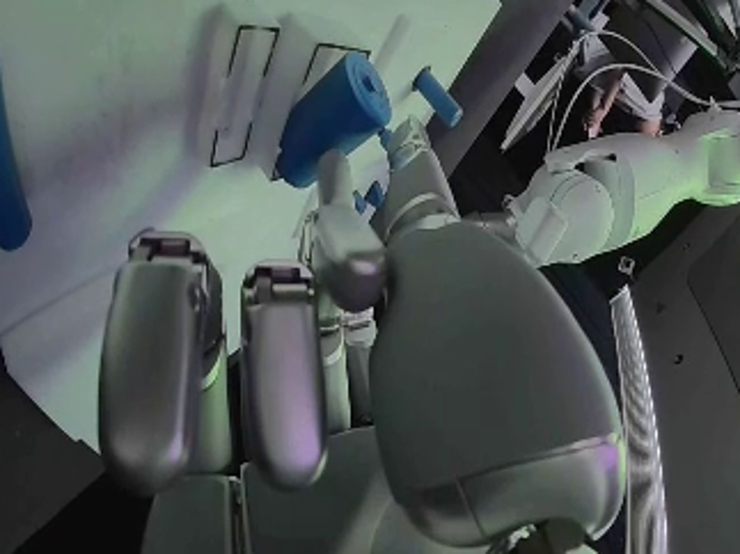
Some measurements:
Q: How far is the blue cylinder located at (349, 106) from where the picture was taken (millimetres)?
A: It's about 117 millimetres away.
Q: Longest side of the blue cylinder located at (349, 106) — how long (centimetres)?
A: It comes to about 5.7 centimetres.
